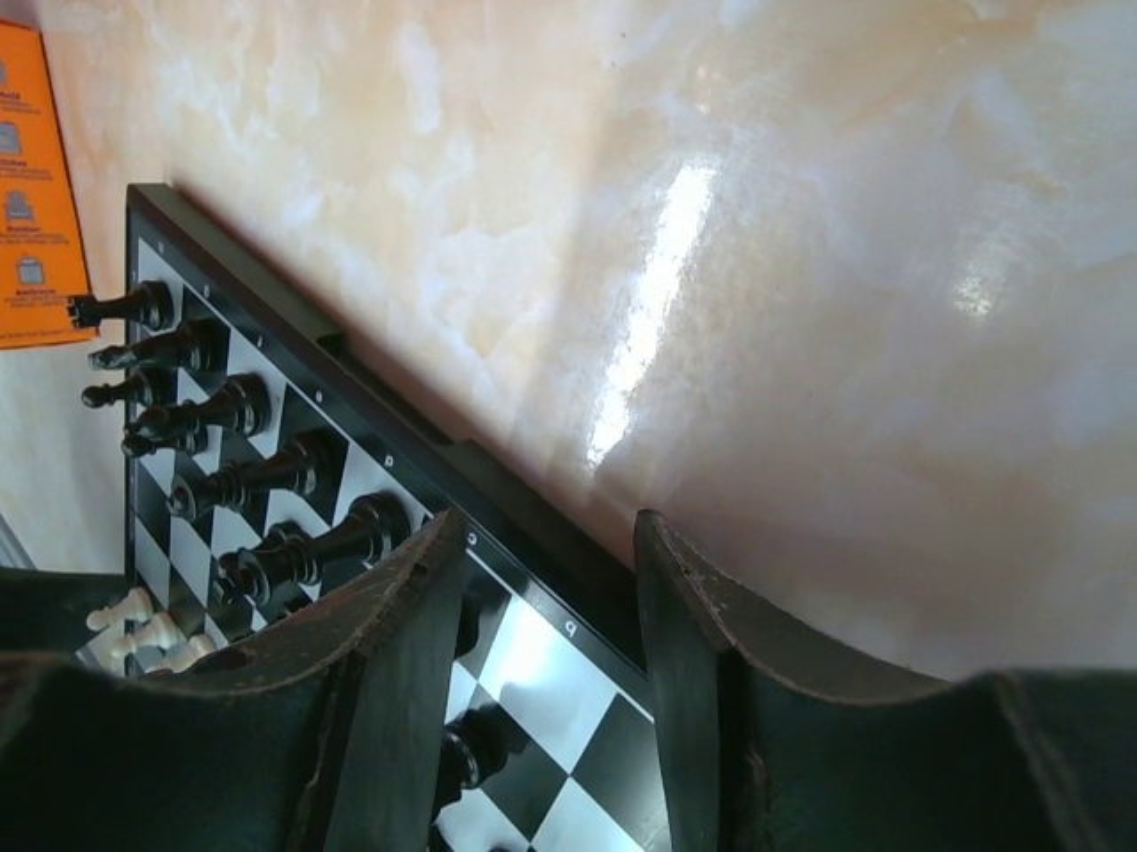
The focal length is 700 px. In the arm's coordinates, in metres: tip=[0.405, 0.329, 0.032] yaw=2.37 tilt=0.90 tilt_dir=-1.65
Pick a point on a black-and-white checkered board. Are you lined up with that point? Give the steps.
Black-and-white checkered board: pixel (581, 788)
Going straight down, the gripper lands at: (590, 508)
Error right in the image ≈ 0.008 m
Error up in the image ≈ -0.062 m
Image right, in the arm's axes = (cos(yaw), sin(yaw)) = (cos(2.37), sin(2.37)) = (-0.717, 0.697)
Image up, in the arm's axes = (-sin(yaw), cos(yaw)) = (-0.697, -0.717)
Move = error right × image right + error up × image up = 0.008 × (-0.717, 0.697) + (-0.062) × (-0.697, -0.717) = (0.037, 0.050) m
Target = tip + move = (0.405, 0.329) + (0.037, 0.050) = (0.442, 0.379) m
Distance to move = √(0.037² + 0.050²) = 0.062 m
Lined up (within 0.02 m)? 0.062 ≥ 0.02, so no
